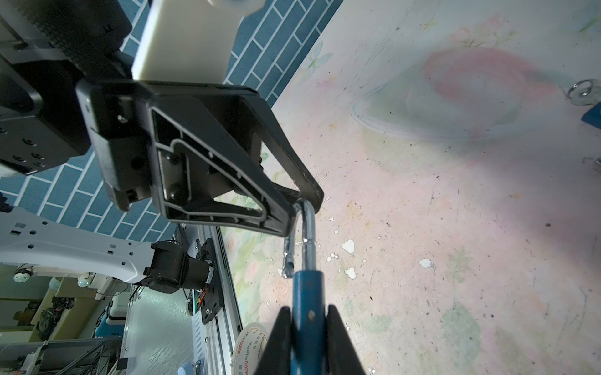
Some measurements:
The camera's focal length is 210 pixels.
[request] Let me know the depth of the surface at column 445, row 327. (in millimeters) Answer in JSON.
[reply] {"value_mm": 210}
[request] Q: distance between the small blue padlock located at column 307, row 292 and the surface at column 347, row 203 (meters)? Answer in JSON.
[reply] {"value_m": 0.267}
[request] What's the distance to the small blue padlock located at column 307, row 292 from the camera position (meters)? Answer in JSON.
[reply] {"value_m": 0.080}
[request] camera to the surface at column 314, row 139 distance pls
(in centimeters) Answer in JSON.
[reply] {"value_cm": 45.0}
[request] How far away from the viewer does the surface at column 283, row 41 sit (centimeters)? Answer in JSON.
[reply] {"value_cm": 61.6}
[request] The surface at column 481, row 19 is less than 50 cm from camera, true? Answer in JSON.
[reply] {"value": true}
